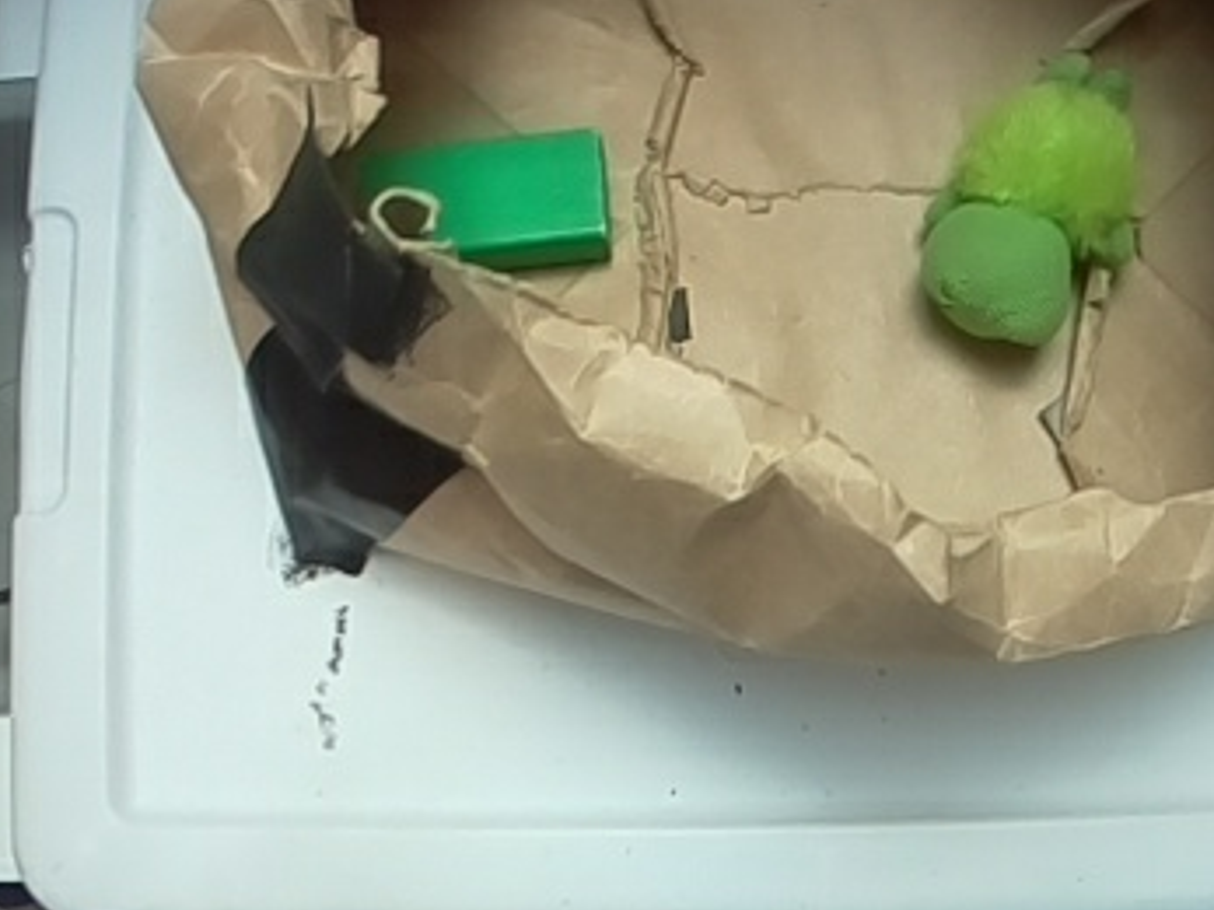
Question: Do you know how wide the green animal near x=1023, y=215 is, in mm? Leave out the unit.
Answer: 63

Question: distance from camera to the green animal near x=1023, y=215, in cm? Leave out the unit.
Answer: 26.6

